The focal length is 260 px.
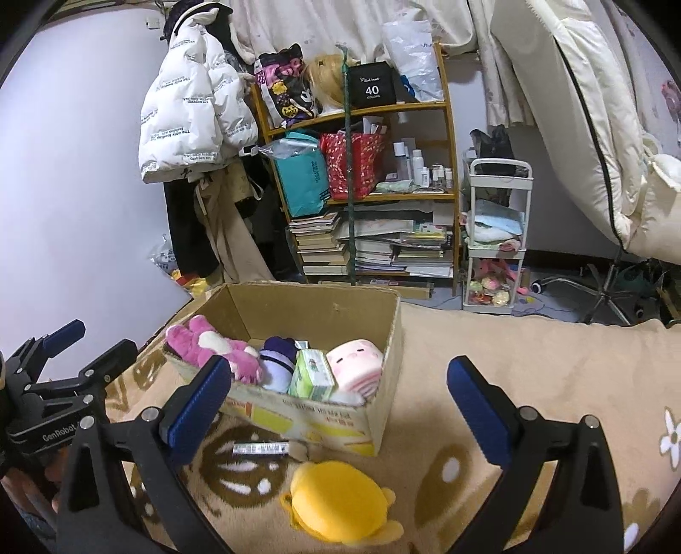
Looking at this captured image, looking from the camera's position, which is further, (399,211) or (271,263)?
(271,263)

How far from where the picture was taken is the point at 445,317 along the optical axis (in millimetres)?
383

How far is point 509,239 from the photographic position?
690mm

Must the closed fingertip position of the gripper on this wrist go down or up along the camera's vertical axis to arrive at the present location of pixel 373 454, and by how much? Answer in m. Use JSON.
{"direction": "down", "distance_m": 0.135}

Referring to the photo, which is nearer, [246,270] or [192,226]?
[192,226]

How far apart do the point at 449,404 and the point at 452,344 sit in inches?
3.80

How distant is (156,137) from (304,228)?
2.224ft

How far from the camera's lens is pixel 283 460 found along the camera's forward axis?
0.773ft

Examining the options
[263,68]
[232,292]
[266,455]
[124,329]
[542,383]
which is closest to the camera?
[266,455]

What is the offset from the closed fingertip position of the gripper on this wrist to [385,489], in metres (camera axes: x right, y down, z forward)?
(0.040, 0.146, 0.047)

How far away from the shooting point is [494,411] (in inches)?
2.58

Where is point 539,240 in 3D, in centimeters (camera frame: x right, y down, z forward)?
(97.4, -20.3, 99.8)

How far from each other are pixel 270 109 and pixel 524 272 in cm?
129.5

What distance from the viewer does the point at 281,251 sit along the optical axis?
123.3 centimetres

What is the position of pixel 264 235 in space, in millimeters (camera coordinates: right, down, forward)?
(-354, -220, 1189)

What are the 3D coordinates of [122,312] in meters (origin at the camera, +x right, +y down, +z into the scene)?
(-1.016, 0.138, 0.913)

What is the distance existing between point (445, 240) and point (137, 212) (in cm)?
135.5

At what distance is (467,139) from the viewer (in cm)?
89.4

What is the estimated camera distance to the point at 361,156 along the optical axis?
83.8cm

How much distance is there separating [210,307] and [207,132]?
65.7cm

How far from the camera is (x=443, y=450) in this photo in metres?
0.22

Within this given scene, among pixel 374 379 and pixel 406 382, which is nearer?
pixel 374 379

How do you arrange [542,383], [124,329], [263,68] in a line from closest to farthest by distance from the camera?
[542,383] → [263,68] → [124,329]

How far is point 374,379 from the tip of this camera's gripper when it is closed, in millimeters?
158

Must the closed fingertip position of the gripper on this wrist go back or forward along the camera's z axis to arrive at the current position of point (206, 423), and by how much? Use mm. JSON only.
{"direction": "back", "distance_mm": 53}

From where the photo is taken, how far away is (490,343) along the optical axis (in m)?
0.32

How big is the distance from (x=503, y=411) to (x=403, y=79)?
0.95m
